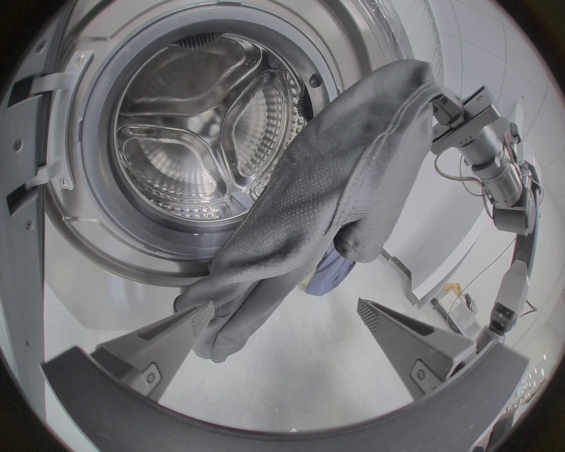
> Work out how far the spot at pixel <352, 343> is from the blue cloth at <329, 274>.
37.6 cm
> Estimate, in the real 3D scene, the distance from the spot at pixel <236, 152> to the spot at pixel <257, 107>.
14.4 cm
> How do the blue cloth at <329, 274> and the spot at pixel <267, 102> compare, which is closer to the camera?
The spot at pixel <267, 102>
> How far into the scene is the spot at pixel <236, 152>, counting from the camera?
42.3 cm
> distance the spot at pixel <419, 215> and the spot at pixel <162, 162>
270.5 cm
> How far does the spot at pixel <257, 107> lie from the point of view of this shot?
36.2 cm
